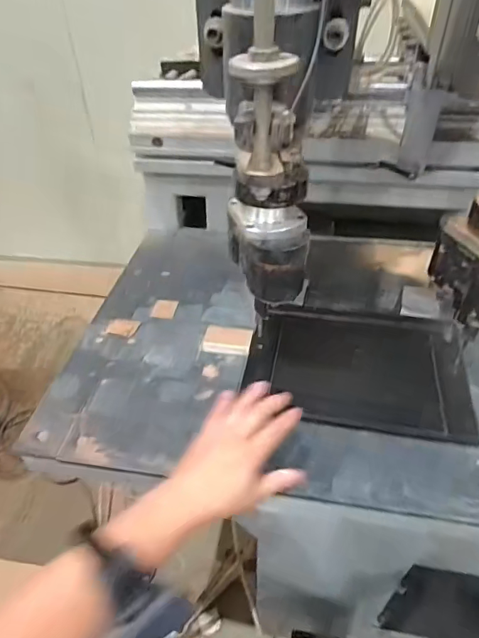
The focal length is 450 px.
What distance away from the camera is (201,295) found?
0.763 meters

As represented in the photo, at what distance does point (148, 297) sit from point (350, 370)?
1.151 feet

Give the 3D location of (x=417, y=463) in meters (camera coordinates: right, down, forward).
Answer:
(0.203, 0.166, 0.516)

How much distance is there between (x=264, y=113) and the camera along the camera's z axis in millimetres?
406

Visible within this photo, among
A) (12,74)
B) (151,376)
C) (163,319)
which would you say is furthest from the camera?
(12,74)

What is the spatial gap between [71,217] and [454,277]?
76.12 inches

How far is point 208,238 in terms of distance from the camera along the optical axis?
2.975ft

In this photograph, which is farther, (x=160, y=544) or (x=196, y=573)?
(x=196, y=573)

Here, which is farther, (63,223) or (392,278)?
(63,223)

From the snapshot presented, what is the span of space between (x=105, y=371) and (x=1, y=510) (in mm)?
942

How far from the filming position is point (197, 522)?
0.379 metres

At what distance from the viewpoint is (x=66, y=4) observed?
5.102 ft

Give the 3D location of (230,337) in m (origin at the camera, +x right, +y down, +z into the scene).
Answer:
(-0.014, 0.027, 0.661)

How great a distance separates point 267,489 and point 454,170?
60.1 centimetres

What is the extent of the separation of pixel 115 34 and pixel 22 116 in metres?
0.471

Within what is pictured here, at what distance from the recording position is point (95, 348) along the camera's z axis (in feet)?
2.185

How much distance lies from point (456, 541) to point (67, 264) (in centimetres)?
196.8

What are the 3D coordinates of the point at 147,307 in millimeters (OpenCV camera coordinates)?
(-153, -19, 746)

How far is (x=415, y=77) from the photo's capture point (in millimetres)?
688

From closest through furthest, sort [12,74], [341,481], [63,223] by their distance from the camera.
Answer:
[341,481], [12,74], [63,223]

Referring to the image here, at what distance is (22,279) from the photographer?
2.066 m

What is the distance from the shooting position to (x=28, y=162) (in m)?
1.936

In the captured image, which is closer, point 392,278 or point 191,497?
point 191,497
